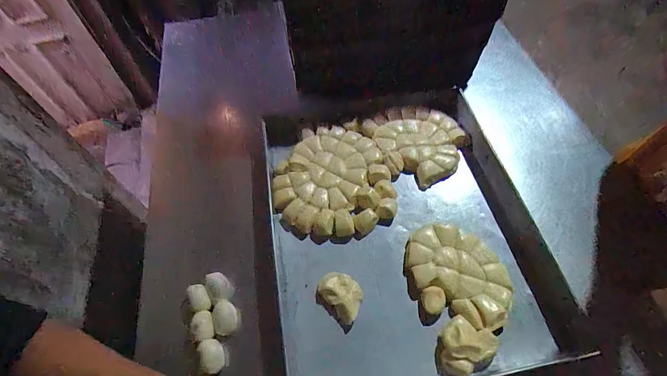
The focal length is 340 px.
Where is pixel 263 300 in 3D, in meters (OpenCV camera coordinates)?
(-0.130, 0.208, 0.618)

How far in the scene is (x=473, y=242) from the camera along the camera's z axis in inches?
21.77

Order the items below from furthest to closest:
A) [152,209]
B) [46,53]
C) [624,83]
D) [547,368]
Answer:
[624,83] → [152,209] → [547,368] → [46,53]

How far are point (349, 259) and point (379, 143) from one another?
0.238 m

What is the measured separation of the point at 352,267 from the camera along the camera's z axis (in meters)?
0.551

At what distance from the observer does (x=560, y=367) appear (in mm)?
452

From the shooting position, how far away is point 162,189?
1.880 feet

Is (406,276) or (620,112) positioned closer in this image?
(406,276)

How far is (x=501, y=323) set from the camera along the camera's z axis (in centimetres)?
48.2

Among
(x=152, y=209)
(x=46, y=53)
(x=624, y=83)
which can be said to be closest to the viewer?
(x=46, y=53)

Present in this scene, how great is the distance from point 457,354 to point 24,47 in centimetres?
63.9

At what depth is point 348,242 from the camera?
56.6cm

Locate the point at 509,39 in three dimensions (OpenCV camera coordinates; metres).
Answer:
(0.384, -0.324, 0.732)

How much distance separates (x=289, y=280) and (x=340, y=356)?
142mm

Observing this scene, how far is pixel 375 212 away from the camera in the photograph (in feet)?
1.915

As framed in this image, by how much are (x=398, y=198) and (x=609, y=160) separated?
444 mm

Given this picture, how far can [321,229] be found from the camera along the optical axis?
574mm

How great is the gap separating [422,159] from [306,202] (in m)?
0.237

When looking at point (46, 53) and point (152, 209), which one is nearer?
point (46, 53)

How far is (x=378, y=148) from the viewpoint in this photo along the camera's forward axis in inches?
25.66

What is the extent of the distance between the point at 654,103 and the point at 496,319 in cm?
54.9

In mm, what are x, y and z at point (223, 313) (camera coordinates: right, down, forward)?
(-165, 188, 503)

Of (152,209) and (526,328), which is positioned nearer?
(526,328)
